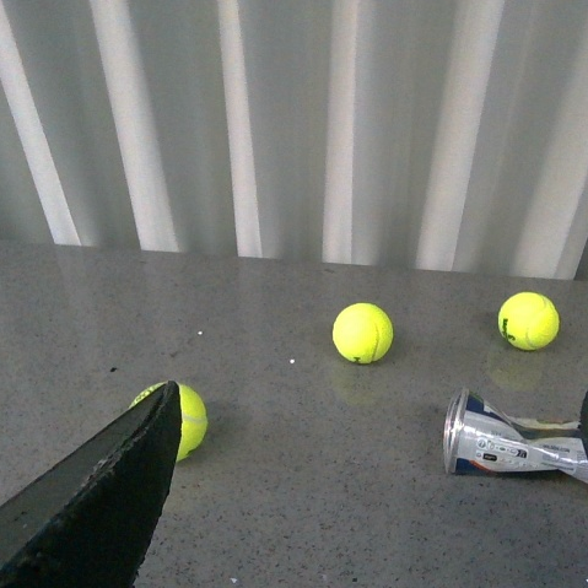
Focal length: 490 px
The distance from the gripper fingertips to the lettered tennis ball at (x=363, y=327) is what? 429 millimetres
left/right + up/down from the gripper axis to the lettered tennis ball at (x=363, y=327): right 26 millimetres; down 220 millimetres
